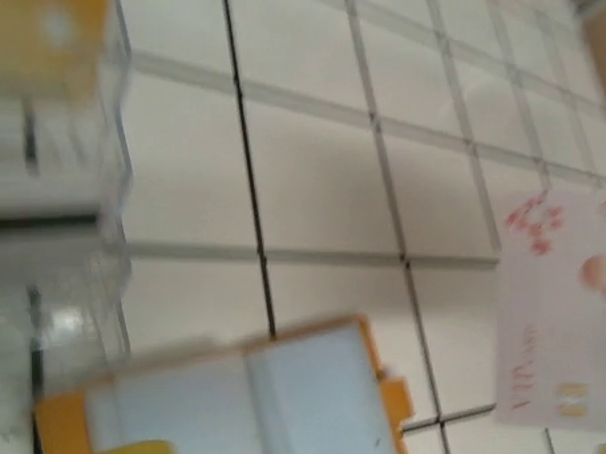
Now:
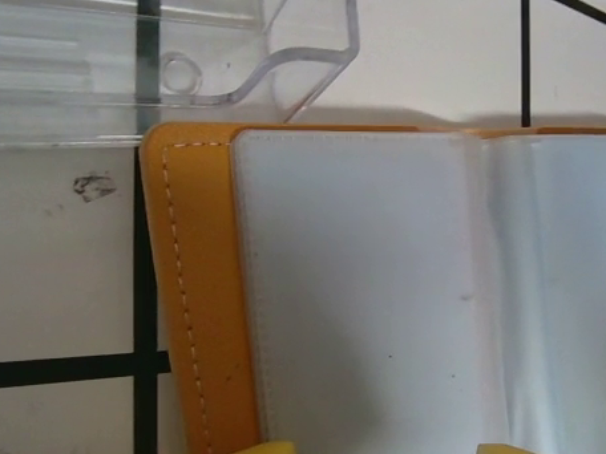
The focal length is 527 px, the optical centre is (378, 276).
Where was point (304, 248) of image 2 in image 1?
[121, 440]
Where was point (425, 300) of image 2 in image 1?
[199, 453]
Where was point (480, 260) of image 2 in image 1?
[234, 424]
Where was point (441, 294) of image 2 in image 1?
[209, 447]
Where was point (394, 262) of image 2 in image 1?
[176, 436]
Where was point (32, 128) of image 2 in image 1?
out of view
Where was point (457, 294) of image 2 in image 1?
[220, 445]
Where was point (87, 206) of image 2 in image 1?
[7, 441]
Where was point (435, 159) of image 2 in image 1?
[197, 377]
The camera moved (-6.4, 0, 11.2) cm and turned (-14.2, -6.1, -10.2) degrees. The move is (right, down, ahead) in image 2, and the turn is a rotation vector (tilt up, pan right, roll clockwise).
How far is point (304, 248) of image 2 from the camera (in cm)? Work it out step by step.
In image 1: (121, 440)
Lens distortion: small
Corrected for the turn = (121, 440) rotated by (14.2, 6.1, 10.2) degrees = (183, 262)
Parallax in x = 183 - 304 = -121 px
Pixels from centre = 183 - 378 = -195 px
Depth = (focal length · move right - pixels from centre · move ahead) / parallax = (527 · (-6.4) - (-195) · 11.2) / (-121) = (-3372.8 - (-2184)) / (-121) = -1188.8 / (-121) = 9.8 cm
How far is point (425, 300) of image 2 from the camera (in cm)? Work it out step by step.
In image 1: (199, 453)
Lens distortion: small
Corrected for the turn = (199, 453) rotated by (14.2, 6.1, 10.2) degrees = (251, 287)
Parallax in x = 251 - 425 = -174 px
Pixels from centre = 251 - 378 = -127 px
Depth = (focal length · move right - pixels from centre · move ahead) / parallax = (527 · (-6.4) - (-127) · 11.2) / (-174) = (-3372.8 - (-1422.4)) / (-174) = -1950.4 / (-174) = 11.2 cm
